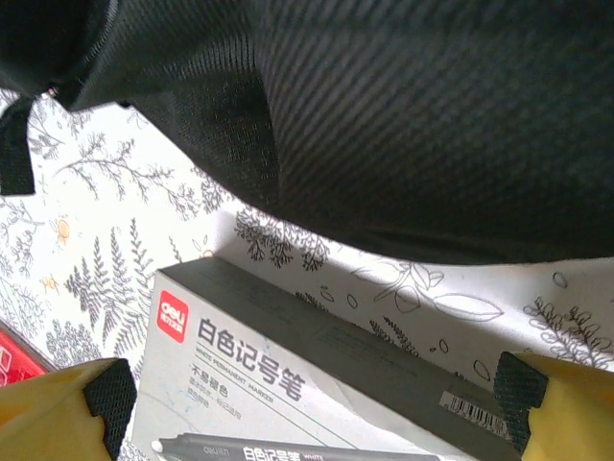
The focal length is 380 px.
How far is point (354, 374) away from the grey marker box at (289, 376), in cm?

approximately 2.0 cm

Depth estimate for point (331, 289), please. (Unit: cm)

approximately 14.3 cm

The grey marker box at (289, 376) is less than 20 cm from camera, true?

yes

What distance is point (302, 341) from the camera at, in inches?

approximately 4.7 in

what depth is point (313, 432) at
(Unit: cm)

approximately 11.1 cm

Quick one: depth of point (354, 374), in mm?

approximately 110 mm

